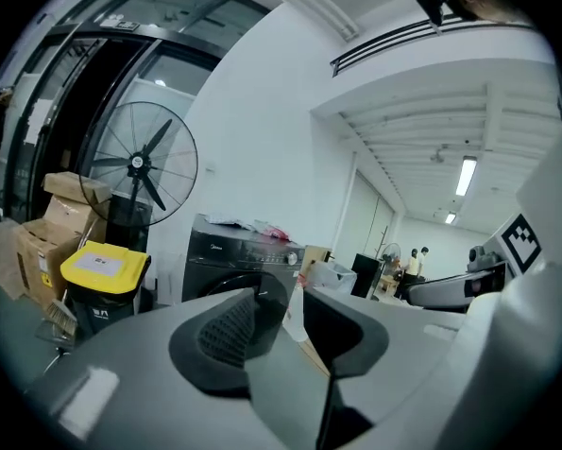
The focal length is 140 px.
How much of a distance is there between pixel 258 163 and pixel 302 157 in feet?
1.887

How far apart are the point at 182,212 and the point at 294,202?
1126mm

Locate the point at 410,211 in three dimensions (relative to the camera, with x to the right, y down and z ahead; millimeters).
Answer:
(4848, -471, 4229)

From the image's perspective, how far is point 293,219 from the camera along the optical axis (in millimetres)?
1649

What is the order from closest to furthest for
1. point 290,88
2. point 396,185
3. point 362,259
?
1. point 290,88
2. point 362,259
3. point 396,185

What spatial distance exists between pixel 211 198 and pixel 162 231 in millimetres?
482

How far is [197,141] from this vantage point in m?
0.968

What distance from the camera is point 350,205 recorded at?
2482mm

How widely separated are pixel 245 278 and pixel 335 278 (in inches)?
52.58

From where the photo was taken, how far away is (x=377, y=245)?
11.859 feet

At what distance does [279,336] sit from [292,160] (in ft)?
5.679

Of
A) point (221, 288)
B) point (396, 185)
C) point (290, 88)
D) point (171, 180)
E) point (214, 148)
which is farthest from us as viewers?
point (396, 185)

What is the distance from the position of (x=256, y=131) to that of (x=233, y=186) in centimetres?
58.2

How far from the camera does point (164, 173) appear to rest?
738mm

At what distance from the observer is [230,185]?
120.3cm

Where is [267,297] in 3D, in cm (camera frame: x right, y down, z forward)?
(-6.7, 36.8, 68.1)

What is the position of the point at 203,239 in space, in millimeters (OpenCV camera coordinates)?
(-292, 57, 500)

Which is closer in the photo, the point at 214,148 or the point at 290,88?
the point at 214,148

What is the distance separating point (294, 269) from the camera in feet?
2.497

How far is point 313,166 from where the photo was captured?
1.661 meters

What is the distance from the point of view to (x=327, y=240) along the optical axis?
2090mm

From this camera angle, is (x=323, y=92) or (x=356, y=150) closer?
(x=323, y=92)

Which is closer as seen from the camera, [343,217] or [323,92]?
[323,92]
